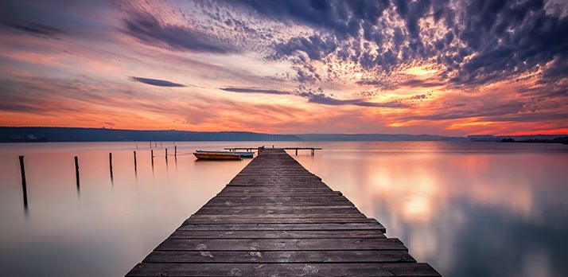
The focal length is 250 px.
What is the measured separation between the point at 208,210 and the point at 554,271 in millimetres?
9136

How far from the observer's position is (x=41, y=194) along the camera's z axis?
16.1 m

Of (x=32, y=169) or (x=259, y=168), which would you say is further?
(x=32, y=169)

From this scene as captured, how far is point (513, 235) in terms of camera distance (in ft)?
29.3

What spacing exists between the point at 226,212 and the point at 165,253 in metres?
2.02

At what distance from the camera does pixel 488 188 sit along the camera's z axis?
1733cm

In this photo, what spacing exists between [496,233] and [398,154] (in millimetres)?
52934

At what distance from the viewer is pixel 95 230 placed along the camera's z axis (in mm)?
9711

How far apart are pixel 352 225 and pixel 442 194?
1455cm

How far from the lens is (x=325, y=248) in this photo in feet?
10.9

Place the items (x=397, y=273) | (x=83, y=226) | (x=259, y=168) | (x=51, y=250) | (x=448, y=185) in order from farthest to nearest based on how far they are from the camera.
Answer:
(x=448, y=185), (x=259, y=168), (x=83, y=226), (x=51, y=250), (x=397, y=273)

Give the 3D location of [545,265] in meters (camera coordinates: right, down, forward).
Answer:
(7.33, 3.56, 7.00)

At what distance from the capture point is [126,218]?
1117cm

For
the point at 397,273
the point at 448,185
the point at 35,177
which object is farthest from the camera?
the point at 35,177

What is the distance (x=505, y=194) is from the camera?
1546 centimetres

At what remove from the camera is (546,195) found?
1504cm

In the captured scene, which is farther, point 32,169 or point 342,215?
point 32,169

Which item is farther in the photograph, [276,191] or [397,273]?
[276,191]

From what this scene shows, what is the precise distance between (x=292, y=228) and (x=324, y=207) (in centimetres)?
157

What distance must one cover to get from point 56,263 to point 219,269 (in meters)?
7.57

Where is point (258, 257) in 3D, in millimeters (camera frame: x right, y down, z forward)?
(-320, 1471, 3088)

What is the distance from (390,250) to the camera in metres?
3.24

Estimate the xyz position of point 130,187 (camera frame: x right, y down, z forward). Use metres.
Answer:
(-11.55, 3.67, 18.72)
